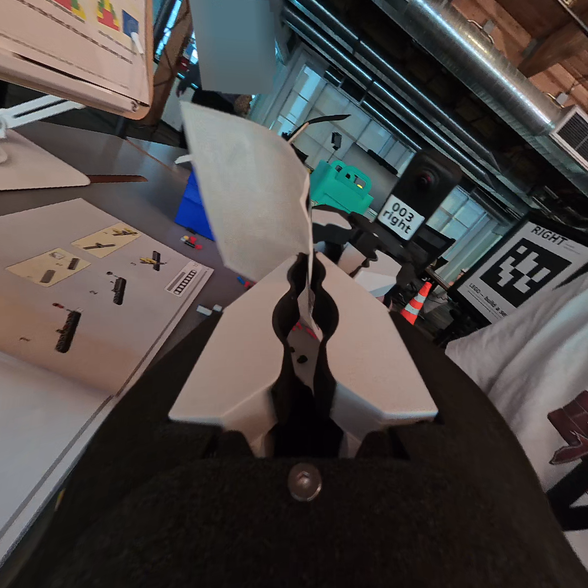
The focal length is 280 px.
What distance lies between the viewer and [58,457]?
0.15 m

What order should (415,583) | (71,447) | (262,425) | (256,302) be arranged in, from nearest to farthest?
(415,583) < (262,425) < (256,302) < (71,447)

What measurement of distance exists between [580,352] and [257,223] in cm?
39.7

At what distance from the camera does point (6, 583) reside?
130 mm

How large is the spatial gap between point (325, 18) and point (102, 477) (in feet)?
21.22

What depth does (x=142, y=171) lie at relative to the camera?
0.60 metres

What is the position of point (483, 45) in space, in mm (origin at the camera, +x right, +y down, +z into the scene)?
(1935, -2541, 2688)

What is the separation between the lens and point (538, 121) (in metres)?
2.88

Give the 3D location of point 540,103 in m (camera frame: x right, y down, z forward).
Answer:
(2.653, -2.047, 2.800)

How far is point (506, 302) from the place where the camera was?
70.1 centimetres

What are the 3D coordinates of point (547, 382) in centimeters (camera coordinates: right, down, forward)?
(29.7, 10.4, 31.1)

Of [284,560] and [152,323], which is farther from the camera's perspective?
[152,323]

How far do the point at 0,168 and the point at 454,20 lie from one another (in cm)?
396.9

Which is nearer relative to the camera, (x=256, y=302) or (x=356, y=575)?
(x=356, y=575)

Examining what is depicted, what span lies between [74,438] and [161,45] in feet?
19.59

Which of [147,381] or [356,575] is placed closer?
[356,575]

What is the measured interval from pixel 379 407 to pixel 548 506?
0.108 ft

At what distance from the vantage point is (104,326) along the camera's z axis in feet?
0.82

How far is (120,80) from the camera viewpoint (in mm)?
363

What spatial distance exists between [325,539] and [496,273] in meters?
0.92

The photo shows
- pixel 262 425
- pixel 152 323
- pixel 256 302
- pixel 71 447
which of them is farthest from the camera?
pixel 152 323

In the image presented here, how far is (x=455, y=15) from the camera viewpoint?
8.646 feet

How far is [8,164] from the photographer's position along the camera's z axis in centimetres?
35.7
